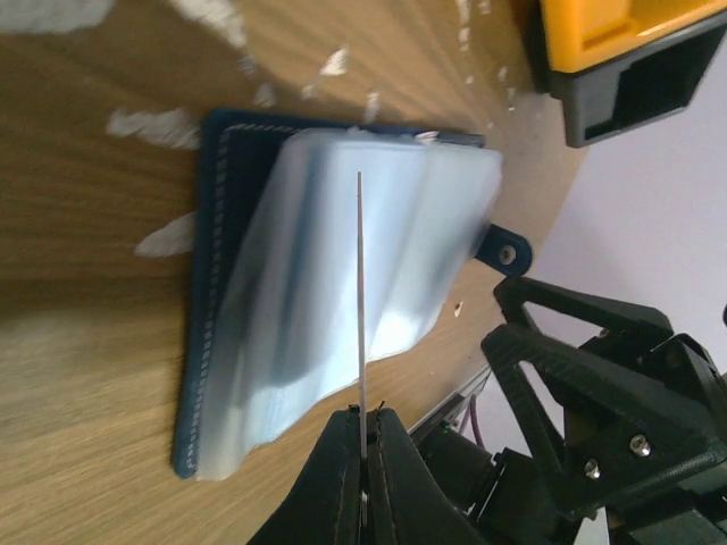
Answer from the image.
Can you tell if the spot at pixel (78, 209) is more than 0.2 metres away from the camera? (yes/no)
No.

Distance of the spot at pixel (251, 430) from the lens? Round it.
Approx. 0.13 metres.

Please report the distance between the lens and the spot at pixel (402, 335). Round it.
Approx. 0.20 metres.

